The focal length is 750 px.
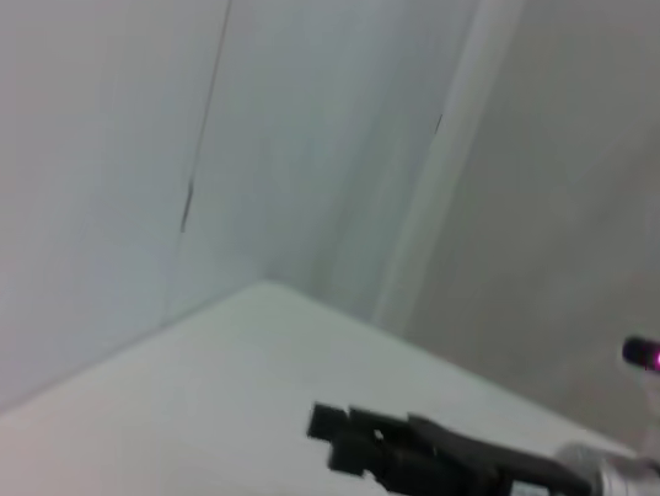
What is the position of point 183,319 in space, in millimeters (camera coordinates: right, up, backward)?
(-144, -70, -735)

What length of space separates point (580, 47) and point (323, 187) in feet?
2.295

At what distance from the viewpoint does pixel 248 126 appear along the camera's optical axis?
0.679 m

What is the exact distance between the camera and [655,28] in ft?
4.269

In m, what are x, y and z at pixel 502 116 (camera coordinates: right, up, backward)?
(0.325, 0.249, -1.427)

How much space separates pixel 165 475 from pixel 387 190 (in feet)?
2.148

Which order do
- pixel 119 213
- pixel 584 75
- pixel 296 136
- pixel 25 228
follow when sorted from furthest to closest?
pixel 584 75 → pixel 296 136 → pixel 119 213 → pixel 25 228

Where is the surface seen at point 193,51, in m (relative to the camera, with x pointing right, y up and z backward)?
(-0.101, 0.146, -0.558)

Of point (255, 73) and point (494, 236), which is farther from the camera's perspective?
point (494, 236)

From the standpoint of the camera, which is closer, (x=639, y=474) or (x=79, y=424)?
(x=639, y=474)

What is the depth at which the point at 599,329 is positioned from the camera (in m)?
1.441

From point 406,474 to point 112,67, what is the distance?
1.029 ft

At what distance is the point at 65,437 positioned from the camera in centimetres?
55.1

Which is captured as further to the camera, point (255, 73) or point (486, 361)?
point (486, 361)

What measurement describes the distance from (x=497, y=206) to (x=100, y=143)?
1.068 metres

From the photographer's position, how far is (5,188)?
454mm

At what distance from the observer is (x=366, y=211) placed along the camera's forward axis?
1071 mm

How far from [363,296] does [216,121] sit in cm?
65.1

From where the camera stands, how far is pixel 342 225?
1013 mm

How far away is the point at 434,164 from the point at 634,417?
25.43 inches

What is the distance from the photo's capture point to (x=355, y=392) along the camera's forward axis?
721mm

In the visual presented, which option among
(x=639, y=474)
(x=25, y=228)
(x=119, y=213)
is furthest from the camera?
(x=119, y=213)

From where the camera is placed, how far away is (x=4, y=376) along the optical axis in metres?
0.530
